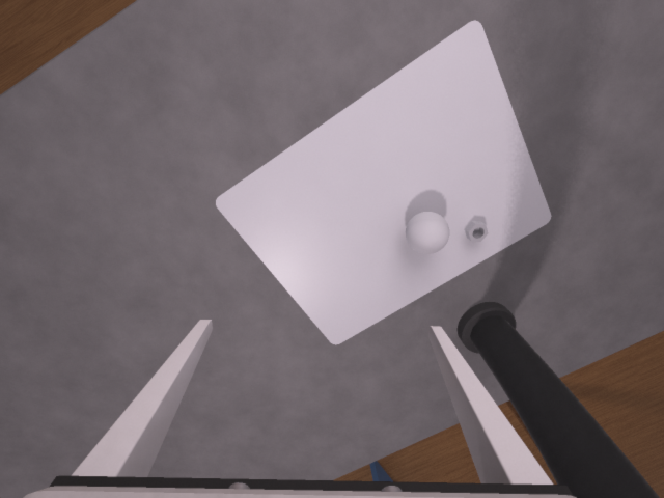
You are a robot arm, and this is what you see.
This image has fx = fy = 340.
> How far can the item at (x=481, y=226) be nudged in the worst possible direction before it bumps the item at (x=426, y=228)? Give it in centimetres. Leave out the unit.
4.0
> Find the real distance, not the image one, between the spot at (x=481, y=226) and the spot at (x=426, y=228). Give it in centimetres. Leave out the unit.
10.2
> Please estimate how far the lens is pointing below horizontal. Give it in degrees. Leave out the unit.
66
